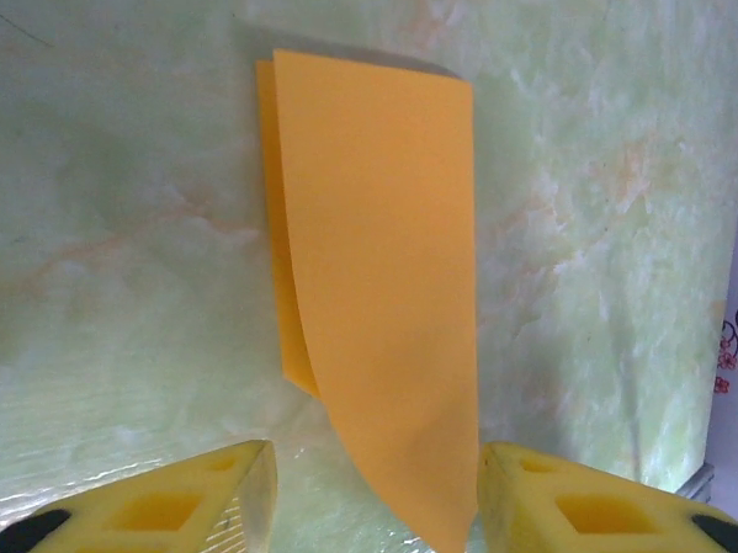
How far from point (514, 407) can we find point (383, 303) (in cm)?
12.6

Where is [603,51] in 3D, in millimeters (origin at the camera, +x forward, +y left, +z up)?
(284, -138, 133)

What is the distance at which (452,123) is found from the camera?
200mm

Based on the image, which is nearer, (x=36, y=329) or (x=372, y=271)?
(x=36, y=329)

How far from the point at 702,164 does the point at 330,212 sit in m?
0.420

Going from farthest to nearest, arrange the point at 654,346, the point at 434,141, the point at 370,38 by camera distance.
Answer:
the point at 654,346
the point at 434,141
the point at 370,38

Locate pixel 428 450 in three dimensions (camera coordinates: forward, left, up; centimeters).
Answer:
(21.2, -2.6, -7.7)

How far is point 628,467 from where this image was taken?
1.311ft

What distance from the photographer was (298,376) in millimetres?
167

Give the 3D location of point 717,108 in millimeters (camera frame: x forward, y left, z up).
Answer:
(440, -319, 153)

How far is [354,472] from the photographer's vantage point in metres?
0.191

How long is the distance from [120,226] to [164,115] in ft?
0.104

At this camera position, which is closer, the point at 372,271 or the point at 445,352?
the point at 372,271

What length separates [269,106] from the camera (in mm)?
149

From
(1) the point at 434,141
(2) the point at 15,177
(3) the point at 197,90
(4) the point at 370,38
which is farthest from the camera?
(1) the point at 434,141

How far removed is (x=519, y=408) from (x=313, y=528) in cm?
13.9

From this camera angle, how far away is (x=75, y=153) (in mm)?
117

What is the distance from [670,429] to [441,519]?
1.170ft

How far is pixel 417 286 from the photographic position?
19.6cm

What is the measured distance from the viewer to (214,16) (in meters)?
0.135

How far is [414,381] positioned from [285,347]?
64mm

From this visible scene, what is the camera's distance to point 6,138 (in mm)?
108

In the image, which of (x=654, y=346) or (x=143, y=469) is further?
(x=654, y=346)
